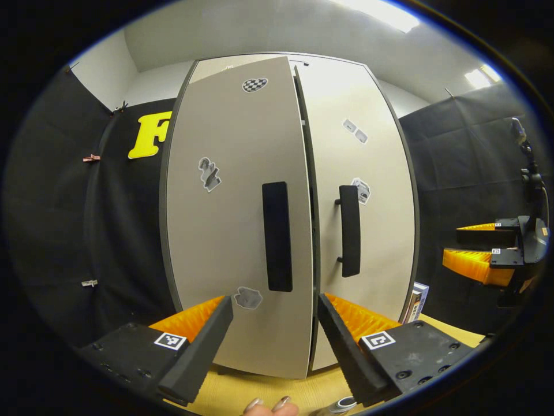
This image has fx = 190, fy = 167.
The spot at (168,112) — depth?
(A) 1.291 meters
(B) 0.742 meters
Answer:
(B) 0.742 meters
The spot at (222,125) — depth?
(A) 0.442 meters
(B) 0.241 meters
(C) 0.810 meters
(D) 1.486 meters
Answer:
(B) 0.241 meters
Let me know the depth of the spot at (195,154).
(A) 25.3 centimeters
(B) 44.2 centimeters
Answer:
(A) 25.3 centimeters
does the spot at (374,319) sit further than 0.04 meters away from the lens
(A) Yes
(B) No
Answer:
(A) Yes
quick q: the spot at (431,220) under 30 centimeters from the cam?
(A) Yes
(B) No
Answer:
(B) No
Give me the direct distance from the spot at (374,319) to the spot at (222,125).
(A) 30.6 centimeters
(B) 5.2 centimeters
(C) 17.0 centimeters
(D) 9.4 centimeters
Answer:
(A) 30.6 centimeters
